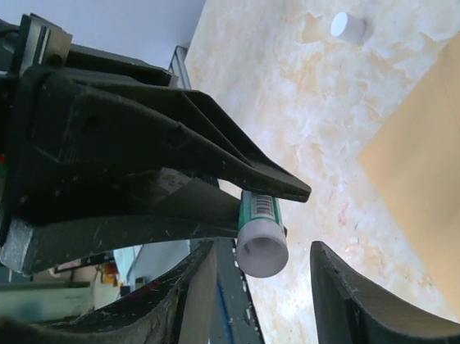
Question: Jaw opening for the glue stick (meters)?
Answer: 0.02 m.

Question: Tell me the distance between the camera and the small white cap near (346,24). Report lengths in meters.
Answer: 0.28 m.

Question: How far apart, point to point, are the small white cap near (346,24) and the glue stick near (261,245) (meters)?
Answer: 0.22 m.

